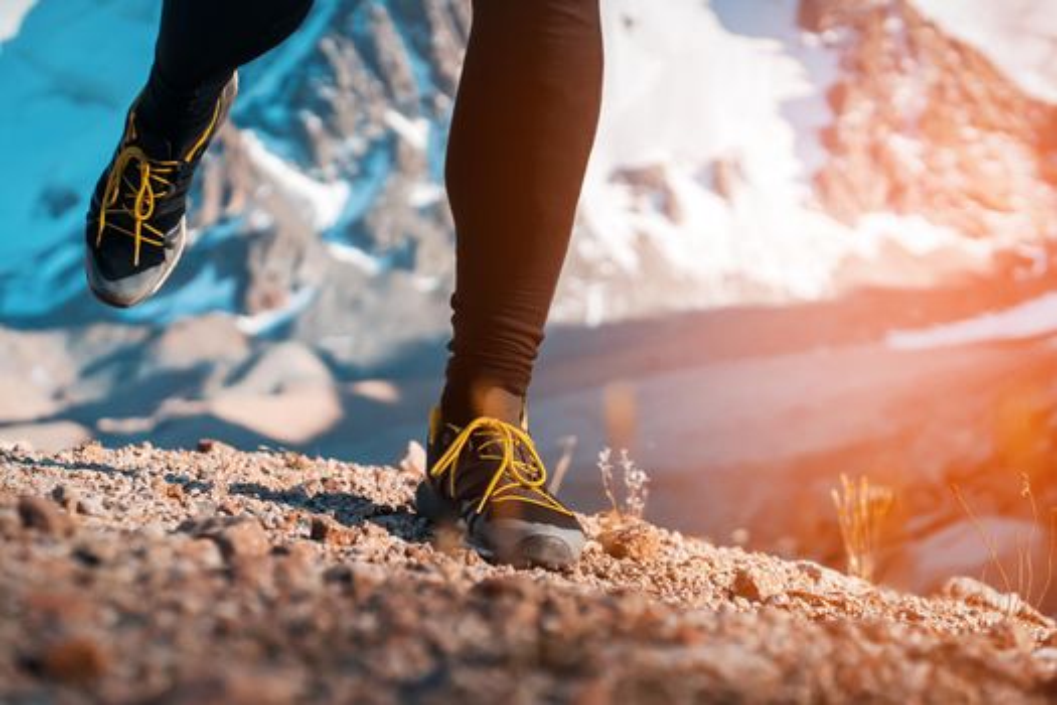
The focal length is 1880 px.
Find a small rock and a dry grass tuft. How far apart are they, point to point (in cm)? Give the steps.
Small rock: at (981, 595), depth ≈ 256.8 cm
Dry grass tuft: at (860, 522), depth ≈ 257.8 cm
Gap in the image plane ≈ 19.1 cm
Depth gap = 257.8 − 256.8 = 1.0 cm
Total distance = √(gap in the image plane² + depth gap²) = √(19.1² + 1.0²) = 19.1 cm
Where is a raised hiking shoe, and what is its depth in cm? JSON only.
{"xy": [145, 206], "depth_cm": 212.4}
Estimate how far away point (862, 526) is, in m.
2.602
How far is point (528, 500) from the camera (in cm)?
190.4
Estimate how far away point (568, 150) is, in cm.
187.4
